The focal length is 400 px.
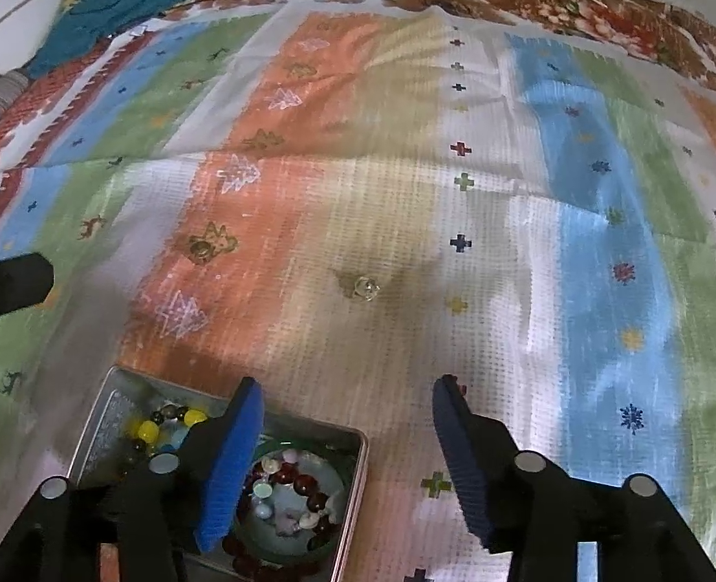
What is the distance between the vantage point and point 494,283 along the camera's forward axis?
27.2cm

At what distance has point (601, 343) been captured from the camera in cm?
24.7

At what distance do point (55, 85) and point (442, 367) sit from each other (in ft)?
2.665

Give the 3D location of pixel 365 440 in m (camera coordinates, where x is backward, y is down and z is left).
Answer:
(-0.162, 0.064, -0.003)

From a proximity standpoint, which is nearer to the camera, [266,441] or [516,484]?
[516,484]

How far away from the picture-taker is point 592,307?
26.1 centimetres

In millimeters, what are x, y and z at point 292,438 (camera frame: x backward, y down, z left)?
(-202, 79, 35)

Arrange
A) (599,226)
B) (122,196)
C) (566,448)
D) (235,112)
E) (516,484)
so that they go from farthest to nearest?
(235,112) → (122,196) → (599,226) → (566,448) → (516,484)

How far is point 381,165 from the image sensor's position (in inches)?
12.55

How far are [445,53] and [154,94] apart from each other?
0.388 meters

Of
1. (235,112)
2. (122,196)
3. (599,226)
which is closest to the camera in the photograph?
(599,226)

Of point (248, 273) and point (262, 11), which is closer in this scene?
point (248, 273)

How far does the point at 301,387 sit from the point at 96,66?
703mm

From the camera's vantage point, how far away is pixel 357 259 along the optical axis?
294mm

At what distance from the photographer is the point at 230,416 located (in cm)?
9.7

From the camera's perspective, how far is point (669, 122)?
0.398 metres

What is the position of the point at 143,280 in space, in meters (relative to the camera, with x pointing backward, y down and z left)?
(-0.280, -0.008, 0.168)

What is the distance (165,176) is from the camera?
33.3 centimetres

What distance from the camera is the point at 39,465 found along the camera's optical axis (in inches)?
7.71

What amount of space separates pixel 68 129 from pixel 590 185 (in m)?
0.649

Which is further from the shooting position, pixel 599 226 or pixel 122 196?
pixel 122 196

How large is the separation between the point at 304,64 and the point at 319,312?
34.4 cm

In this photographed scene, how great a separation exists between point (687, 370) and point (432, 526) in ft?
0.773
